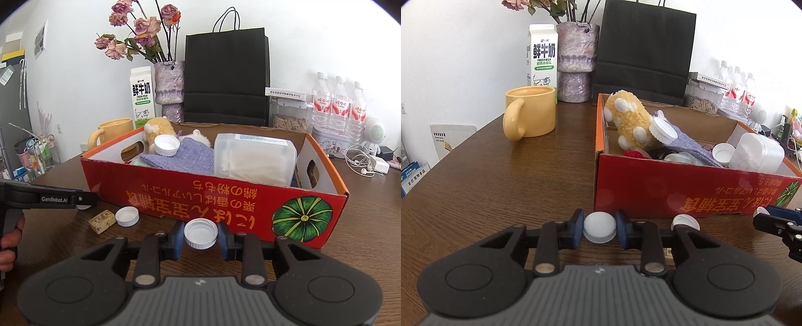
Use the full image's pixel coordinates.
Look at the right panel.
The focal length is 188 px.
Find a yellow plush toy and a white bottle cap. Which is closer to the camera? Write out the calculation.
Yellow plush toy: pixel (630, 120), depth ≈ 25.8 cm
White bottle cap: pixel (600, 227), depth ≈ 13.1 cm
Compare the depths: 13.1 < 25.8
Closer: white bottle cap
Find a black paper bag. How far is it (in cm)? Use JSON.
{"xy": [644, 50], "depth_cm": 42.0}
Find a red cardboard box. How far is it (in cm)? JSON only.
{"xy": [689, 193], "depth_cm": 16.1}
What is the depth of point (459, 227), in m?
0.144
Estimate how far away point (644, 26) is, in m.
0.384
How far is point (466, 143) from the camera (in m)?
0.283
